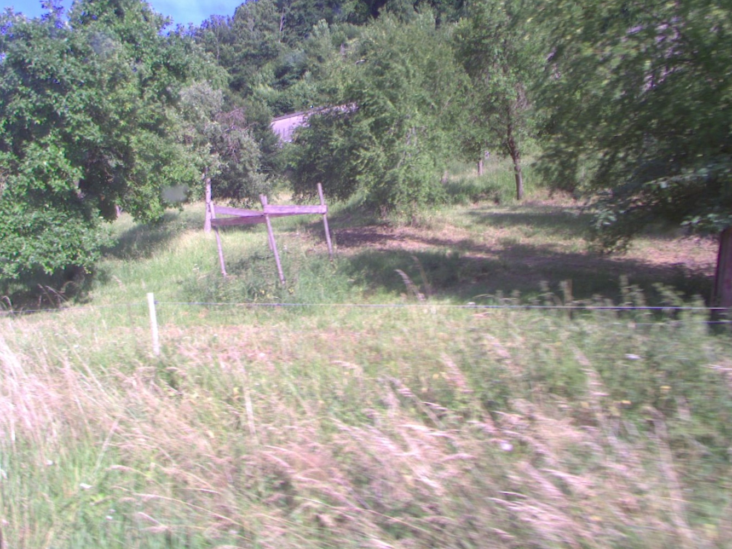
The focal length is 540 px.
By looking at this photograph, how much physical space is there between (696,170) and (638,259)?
5615 mm

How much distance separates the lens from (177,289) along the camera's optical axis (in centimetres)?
1217

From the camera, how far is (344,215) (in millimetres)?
30049

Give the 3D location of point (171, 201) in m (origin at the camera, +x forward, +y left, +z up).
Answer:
(13.86, 5.15, 1.86)

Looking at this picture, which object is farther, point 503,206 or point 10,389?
point 503,206

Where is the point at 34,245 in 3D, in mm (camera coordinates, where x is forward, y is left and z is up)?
(10748, 7025, 613)

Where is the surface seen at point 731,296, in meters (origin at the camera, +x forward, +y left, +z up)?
(7.58, -4.71, -0.29)

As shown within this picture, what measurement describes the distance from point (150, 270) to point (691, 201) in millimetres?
11892

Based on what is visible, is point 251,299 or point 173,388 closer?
point 173,388

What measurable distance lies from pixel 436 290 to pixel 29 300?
10903 mm

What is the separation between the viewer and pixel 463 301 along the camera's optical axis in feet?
30.0

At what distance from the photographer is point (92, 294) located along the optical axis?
13.2 meters

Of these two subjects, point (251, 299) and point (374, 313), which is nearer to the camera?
point (374, 313)

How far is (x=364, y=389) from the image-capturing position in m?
5.48

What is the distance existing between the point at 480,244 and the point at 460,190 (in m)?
12.6

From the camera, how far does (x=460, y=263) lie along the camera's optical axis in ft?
38.6

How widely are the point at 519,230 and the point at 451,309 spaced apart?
814cm

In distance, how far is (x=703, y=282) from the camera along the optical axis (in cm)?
927

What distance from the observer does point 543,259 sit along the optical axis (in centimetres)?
1255

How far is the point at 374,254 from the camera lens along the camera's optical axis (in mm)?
13855

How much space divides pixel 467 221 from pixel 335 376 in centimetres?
1278

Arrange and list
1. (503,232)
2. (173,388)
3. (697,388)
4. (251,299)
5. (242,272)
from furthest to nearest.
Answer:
1. (503,232)
2. (242,272)
3. (251,299)
4. (173,388)
5. (697,388)

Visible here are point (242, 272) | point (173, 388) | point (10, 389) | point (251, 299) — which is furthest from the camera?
point (242, 272)
